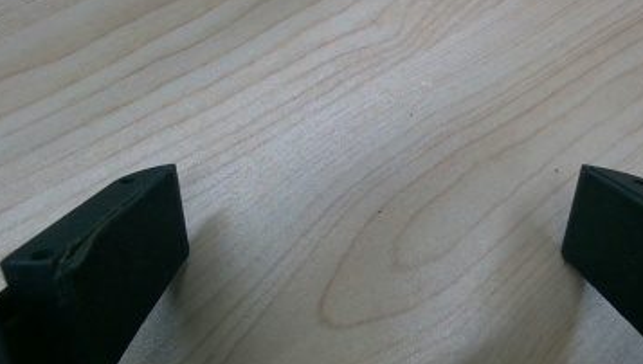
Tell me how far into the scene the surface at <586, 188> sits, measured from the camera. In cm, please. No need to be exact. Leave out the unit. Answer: 6
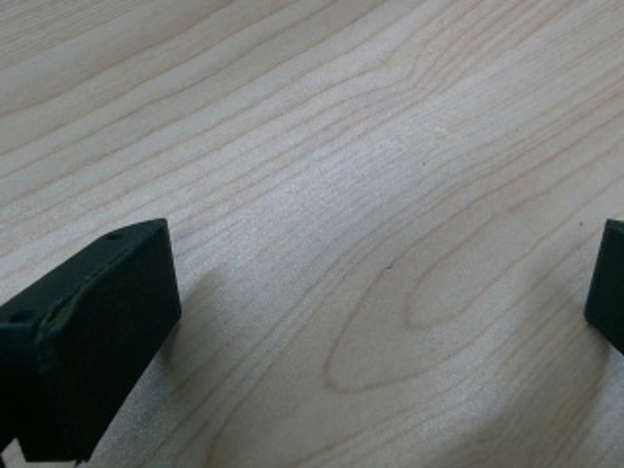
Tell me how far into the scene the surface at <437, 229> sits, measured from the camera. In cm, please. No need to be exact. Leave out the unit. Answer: 8
